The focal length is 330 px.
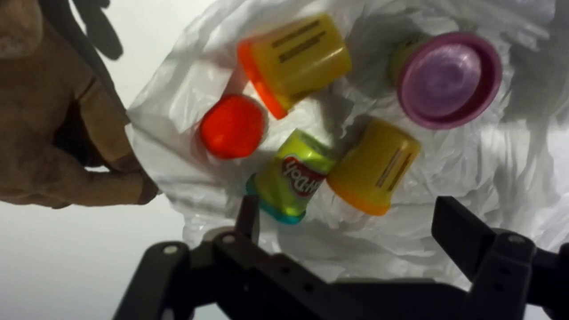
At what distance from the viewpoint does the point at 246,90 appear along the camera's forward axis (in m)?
0.225

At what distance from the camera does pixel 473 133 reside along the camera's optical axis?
240 millimetres

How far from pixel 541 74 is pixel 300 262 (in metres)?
0.195

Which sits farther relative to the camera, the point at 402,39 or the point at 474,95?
the point at 402,39

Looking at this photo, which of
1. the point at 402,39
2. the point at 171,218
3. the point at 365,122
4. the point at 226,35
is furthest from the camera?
the point at 171,218

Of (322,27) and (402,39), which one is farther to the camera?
(402,39)

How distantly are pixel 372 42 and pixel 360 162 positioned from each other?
3.05 inches

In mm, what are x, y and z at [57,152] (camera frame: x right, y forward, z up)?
(-141, 202, 6)

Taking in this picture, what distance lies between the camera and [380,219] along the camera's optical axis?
0.279 meters

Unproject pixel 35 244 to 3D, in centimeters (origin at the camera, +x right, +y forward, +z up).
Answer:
(-26.6, 34.7, -8.7)

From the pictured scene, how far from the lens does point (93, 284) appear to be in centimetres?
37.6

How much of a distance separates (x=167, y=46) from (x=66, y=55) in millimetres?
60

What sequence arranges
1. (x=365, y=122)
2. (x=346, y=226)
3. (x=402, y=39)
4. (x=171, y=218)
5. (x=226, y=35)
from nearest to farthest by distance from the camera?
(x=226, y=35) → (x=402, y=39) → (x=365, y=122) → (x=346, y=226) → (x=171, y=218)

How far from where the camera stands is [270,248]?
0.198 m

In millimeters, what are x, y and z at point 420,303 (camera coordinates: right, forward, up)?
(36, 87, -38)

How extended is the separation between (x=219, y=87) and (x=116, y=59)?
0.337ft

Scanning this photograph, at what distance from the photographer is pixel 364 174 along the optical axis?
21.6 centimetres

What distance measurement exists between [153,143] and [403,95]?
137mm

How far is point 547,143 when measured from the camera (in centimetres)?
21.1

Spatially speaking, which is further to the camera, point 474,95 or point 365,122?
point 365,122

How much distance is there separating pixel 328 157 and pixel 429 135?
0.257 ft

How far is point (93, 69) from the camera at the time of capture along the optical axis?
0.236m

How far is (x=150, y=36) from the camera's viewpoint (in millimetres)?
222
